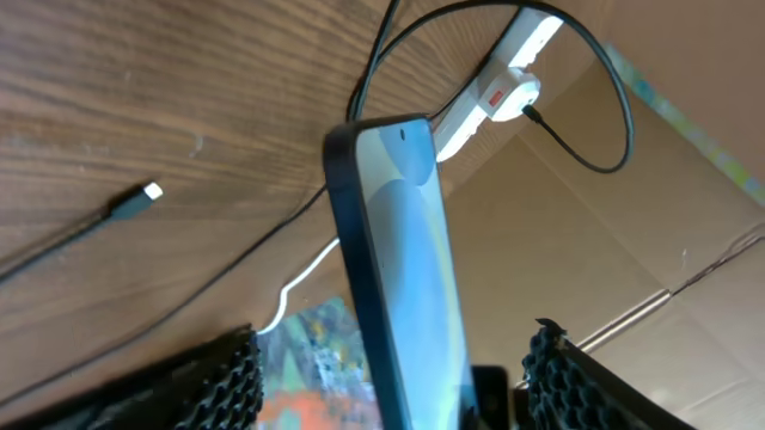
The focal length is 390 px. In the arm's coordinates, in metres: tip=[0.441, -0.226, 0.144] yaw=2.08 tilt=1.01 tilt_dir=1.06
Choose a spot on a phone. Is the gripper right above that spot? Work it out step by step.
Phone: pixel (380, 171)
Where the gripper would land: (379, 353)
Error right in the picture ≈ 0.026 m
Error up in the picture ≈ 0.016 m
Picture right, in the arm's axes = (cos(yaw), sin(yaw)) = (cos(2.08), sin(2.08)) = (-0.487, 0.873)
Picture up, in the arm's axes = (-sin(yaw), cos(yaw)) = (-0.873, -0.487)
Move = error right × picture right + error up × picture up = 0.026 × (-0.487, 0.873) + 0.016 × (-0.873, -0.487) = (-0.027, 0.015) m
Goal = tip + move = (0.441, -0.226) + (-0.027, 0.015) = (0.414, -0.211) m
Distance to move = √((-0.027)² + 0.015²) = 0.031 m
Lined up (within 0.02 m)? 0.031 ≥ 0.02, so no
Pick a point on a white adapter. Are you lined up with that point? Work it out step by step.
White adapter: pixel (503, 90)
Where the gripper would land: (379, 353)
Error right in the picture ≈ 0.247 m
Error up in the picture ≈ -0.230 m (as if seen from straight overhead; perspective puts the point's pixel above the landing spot)
Picture right, in the arm's axes = (cos(yaw), sin(yaw)) = (cos(2.08), sin(2.08)) = (-0.487, 0.873)
Picture up, in the arm's axes = (-sin(yaw), cos(yaw)) = (-0.873, -0.487)
Move = error right × picture right + error up × picture up = 0.247 × (-0.487, 0.873) + (-0.230) × (-0.873, -0.487) = (0.081, 0.328) m
Goal = tip + move = (0.441, -0.226) + (0.081, 0.328) = (0.522, 0.102) m
Distance to move = √(0.081² + 0.328²) = 0.338 m
Lined up (within 0.02 m)? 0.338 ≥ 0.02, so no
